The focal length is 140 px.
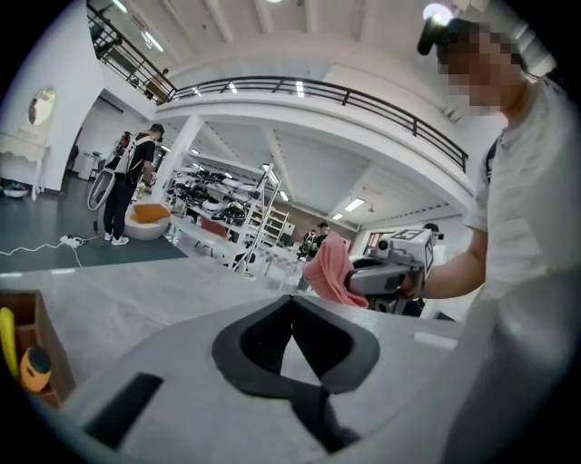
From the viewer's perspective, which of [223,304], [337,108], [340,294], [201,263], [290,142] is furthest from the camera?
[290,142]

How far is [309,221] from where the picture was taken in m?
4.64

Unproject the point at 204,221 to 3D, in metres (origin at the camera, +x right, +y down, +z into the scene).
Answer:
(-1.753, -0.133, 2.548)

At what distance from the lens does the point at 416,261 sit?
0.16 m

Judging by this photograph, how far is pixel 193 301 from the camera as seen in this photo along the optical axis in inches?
11.87

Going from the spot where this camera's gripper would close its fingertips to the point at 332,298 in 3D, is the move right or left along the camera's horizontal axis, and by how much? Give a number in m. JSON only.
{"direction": "right", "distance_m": 0.039}

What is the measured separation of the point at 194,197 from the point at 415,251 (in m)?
2.70

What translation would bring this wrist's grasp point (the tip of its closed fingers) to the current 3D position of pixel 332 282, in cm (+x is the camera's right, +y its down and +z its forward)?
(3.7, 0.5, 2.7)

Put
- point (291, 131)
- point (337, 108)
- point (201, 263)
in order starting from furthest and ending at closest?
point (291, 131) → point (337, 108) → point (201, 263)

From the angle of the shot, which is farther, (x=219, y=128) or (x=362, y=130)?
(x=219, y=128)

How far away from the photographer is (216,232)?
2.50 meters

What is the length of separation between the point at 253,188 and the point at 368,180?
2455mm

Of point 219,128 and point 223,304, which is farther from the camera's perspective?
point 219,128

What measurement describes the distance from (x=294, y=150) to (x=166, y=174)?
272.1cm

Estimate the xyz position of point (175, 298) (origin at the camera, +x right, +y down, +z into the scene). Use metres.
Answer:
(-0.297, 0.184, 0.271)

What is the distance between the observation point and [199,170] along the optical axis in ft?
6.82

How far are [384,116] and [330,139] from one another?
128.3 centimetres

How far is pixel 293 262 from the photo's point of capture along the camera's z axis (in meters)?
2.48

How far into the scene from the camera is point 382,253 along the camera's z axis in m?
0.21

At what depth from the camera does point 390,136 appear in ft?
4.53

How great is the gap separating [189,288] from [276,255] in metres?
2.23

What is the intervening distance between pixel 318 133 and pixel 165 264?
2.11 metres

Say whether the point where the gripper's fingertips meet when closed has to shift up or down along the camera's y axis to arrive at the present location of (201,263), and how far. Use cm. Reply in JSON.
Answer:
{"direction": "down", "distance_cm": 9.6}

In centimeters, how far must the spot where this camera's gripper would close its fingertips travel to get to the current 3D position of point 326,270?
4.2

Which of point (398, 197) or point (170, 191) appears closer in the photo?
point (170, 191)

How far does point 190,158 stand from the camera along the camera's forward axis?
2223 millimetres

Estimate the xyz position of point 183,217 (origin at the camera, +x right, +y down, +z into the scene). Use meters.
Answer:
(-2.264, -0.215, 2.492)
